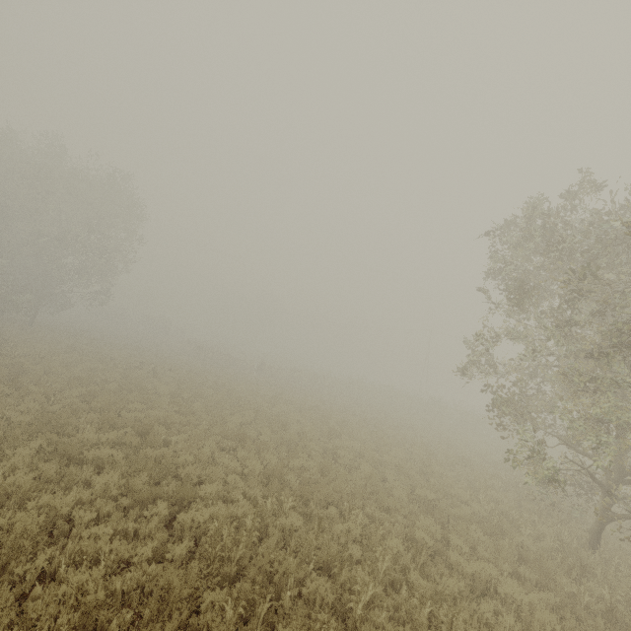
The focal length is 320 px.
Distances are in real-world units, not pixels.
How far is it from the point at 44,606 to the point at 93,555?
49.1 inches

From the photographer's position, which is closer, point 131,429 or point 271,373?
point 131,429

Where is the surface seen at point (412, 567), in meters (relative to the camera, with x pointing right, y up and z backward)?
(2.12, -5.51, -6.90)

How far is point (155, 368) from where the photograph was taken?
2091cm

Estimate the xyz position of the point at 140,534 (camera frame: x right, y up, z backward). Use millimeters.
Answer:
(-3315, -4156, -5977)

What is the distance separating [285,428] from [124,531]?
9.83 m

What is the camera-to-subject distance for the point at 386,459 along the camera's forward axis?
1407 cm

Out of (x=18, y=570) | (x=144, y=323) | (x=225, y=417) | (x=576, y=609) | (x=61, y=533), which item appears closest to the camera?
(x=18, y=570)

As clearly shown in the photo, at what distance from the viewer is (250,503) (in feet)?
27.4

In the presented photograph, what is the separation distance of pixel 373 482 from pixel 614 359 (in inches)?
308

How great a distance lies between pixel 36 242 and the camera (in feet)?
90.4

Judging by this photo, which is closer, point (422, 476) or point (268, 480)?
point (268, 480)

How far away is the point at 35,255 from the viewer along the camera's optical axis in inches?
1153

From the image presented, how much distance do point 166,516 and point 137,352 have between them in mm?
25312

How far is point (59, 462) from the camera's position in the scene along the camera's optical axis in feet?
25.7

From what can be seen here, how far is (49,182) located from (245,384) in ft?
78.5

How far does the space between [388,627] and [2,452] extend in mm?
9292

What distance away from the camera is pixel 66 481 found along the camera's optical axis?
714 centimetres

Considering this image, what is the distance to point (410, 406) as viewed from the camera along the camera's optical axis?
33.5 m

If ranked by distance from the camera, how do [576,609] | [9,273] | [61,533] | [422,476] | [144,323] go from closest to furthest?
[61,533], [576,609], [422,476], [9,273], [144,323]

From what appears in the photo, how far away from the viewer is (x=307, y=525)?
751 centimetres

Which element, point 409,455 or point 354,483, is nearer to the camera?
point 354,483

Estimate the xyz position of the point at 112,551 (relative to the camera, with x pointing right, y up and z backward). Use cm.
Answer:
(-346, -403, -538)
